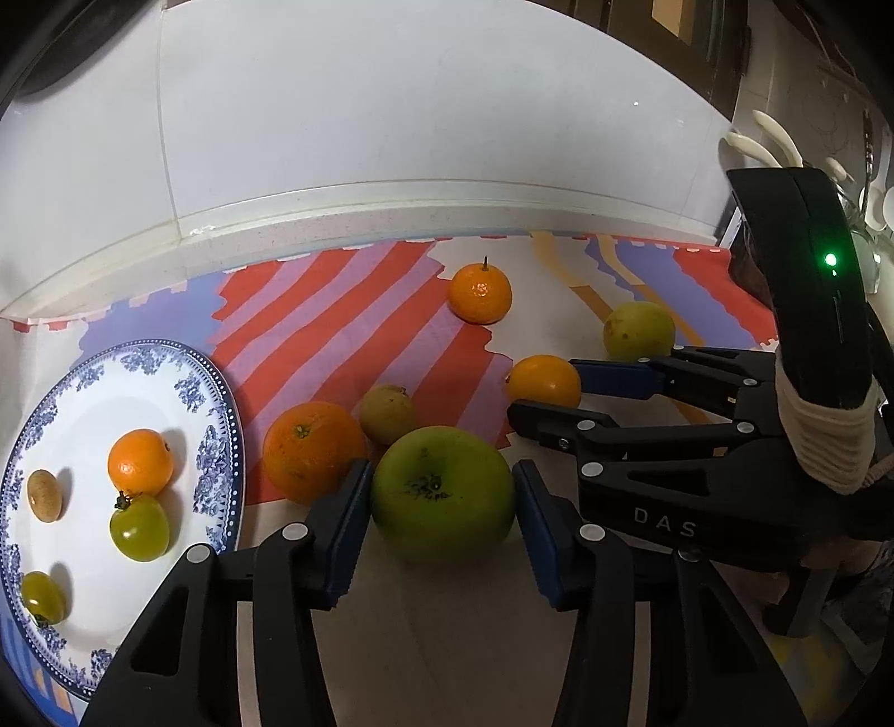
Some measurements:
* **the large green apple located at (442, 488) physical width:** 1.7 inches
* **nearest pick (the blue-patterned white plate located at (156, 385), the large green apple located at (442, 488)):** the large green apple
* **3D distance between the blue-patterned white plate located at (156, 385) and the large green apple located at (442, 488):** 6.9 inches
